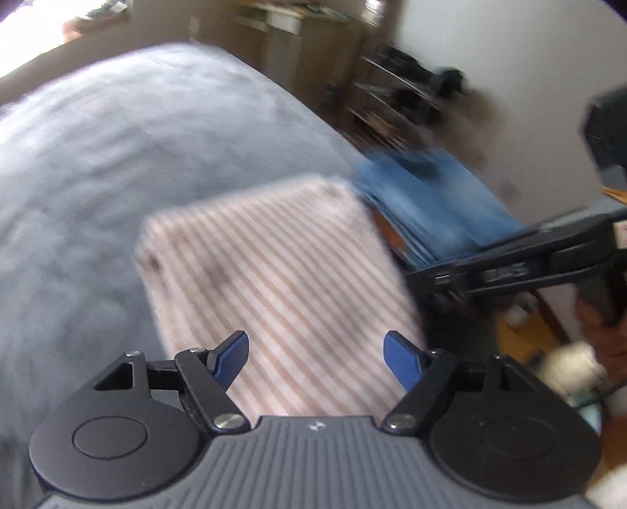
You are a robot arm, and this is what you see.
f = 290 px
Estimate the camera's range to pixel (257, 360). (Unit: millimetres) 173 mm from the camera.
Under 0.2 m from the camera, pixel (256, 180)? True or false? false
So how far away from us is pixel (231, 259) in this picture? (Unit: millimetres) Estimated at 216 mm.
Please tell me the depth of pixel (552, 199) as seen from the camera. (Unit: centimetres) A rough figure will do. It's about 98 cm away.
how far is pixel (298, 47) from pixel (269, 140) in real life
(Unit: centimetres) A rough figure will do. Estimated: 109 cm.
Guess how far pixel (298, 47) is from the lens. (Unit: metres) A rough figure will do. The camera is 1.17 m from pixel (298, 47).
